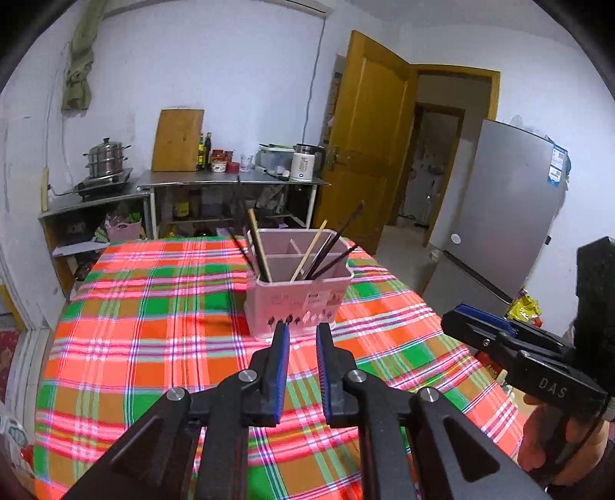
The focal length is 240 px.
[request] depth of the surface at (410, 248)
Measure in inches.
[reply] 110.5
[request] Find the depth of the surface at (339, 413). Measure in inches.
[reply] 2.6
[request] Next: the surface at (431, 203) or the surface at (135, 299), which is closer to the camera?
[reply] surface at (135, 299)
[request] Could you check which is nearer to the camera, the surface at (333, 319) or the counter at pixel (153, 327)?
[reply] counter at pixel (153, 327)
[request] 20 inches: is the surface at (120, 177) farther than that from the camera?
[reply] Yes.
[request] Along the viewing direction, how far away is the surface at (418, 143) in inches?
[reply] 119.1
